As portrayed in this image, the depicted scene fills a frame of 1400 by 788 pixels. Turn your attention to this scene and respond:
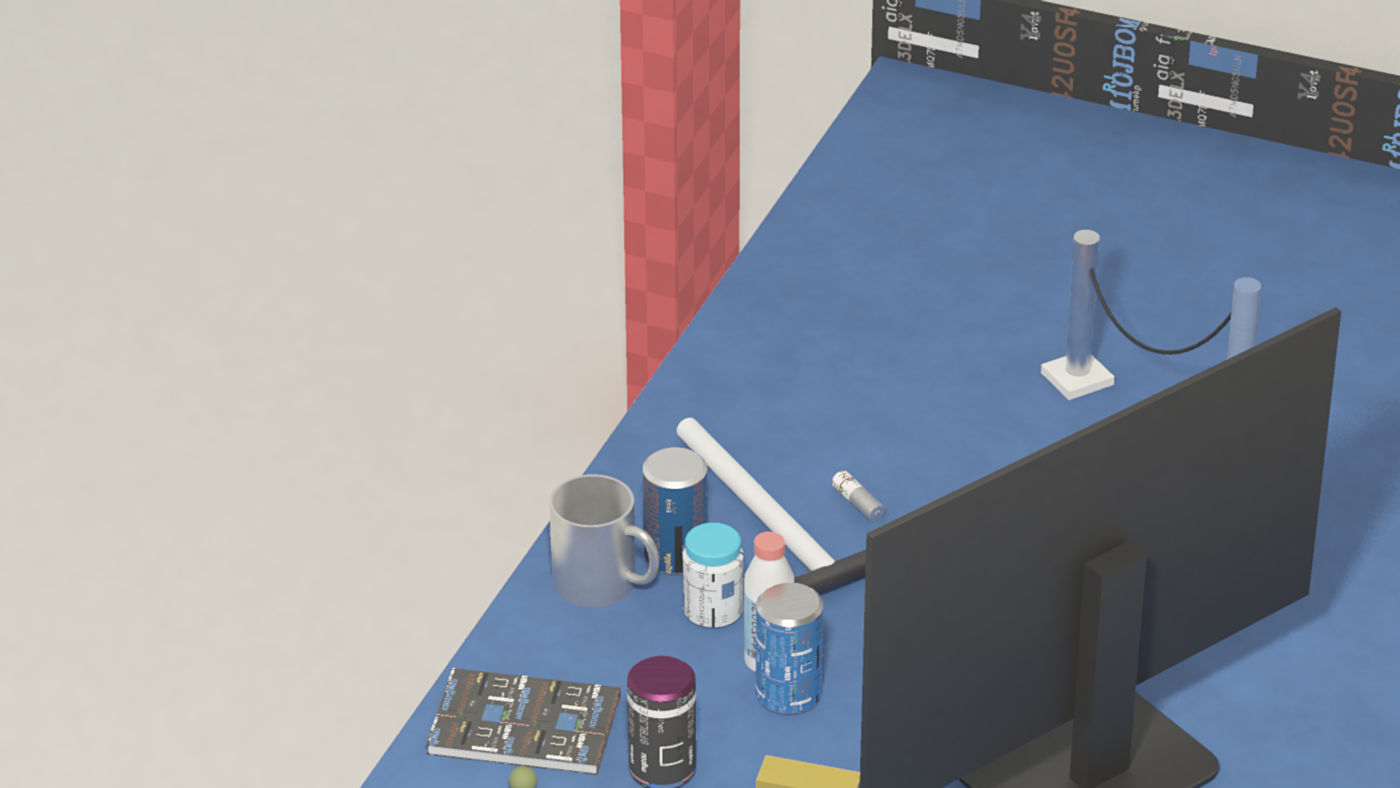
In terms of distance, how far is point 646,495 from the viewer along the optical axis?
13.456 ft

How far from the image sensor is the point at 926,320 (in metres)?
4.503

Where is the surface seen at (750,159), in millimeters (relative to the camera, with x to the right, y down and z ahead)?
(79, -366, 6242)

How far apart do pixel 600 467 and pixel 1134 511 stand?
2.493 ft

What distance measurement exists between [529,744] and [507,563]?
1.542 m

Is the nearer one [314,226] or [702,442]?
[702,442]

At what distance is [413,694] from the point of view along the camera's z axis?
5.240 meters

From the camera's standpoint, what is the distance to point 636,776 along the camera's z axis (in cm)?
388.6

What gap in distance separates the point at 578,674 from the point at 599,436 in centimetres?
167.2

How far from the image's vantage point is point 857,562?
4.123 m

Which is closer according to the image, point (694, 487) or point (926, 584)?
point (926, 584)

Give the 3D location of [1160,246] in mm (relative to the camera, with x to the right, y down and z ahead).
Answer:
(531, -170, 4617)

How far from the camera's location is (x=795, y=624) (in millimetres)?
3899

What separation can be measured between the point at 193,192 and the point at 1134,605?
107.91 inches

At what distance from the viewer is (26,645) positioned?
5322 millimetres

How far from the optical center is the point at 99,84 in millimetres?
6422

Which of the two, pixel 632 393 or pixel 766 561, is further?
pixel 632 393
